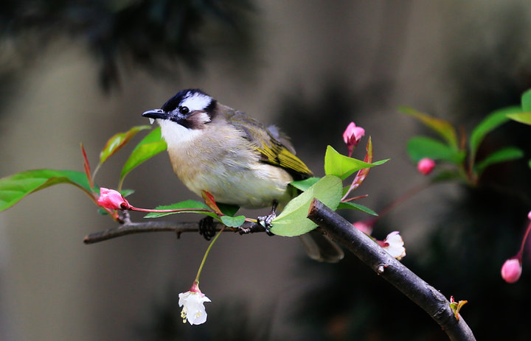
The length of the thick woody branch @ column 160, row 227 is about 12.2 cm.
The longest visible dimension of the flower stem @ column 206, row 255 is 3.9 cm.
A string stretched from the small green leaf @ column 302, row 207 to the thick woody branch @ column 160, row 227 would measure 12.8 cm.
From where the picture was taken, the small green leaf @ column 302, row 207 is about 47.6 cm away.
